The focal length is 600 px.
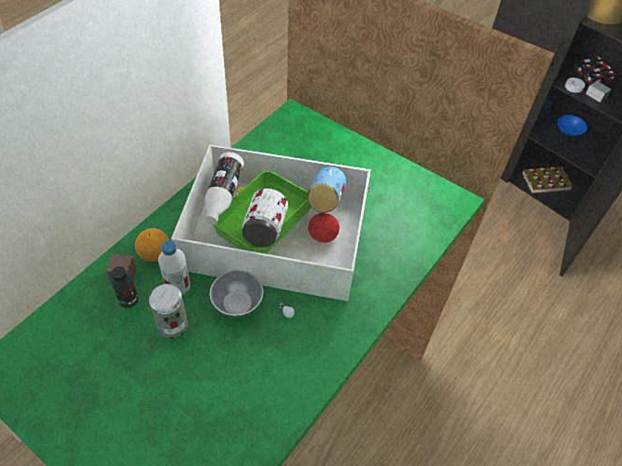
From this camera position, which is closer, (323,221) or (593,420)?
(323,221)

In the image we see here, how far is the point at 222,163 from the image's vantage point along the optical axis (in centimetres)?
142.0

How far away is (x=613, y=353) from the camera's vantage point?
7.723ft

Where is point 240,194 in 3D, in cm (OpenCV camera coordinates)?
(-17.1, -9.3, 143.6)

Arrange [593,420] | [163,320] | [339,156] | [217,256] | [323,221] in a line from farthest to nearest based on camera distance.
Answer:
[593,420] → [339,156] → [323,221] → [217,256] → [163,320]

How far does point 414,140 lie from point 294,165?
33.5cm

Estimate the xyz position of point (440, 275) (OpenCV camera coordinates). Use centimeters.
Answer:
(39.8, 13.0, 187.7)

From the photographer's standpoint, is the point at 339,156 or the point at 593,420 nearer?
the point at 339,156

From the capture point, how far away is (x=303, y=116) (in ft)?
5.67

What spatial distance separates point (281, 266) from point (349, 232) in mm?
247

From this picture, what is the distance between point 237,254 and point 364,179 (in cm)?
38.1

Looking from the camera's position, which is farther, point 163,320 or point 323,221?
point 323,221

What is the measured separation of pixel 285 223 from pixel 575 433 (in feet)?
4.76

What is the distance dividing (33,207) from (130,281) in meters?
0.46

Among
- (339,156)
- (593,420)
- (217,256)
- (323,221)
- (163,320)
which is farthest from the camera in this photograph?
(593,420)

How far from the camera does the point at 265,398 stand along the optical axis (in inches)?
47.51

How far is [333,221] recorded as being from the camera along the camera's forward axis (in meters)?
1.41

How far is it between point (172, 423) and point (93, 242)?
826mm

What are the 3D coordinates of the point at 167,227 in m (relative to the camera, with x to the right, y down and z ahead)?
(-0.355, -0.013, 1.459)

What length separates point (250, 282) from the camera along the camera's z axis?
4.409ft

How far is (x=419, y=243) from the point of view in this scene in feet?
4.81

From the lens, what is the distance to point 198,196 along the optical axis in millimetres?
1434

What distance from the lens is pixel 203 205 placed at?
1491 millimetres
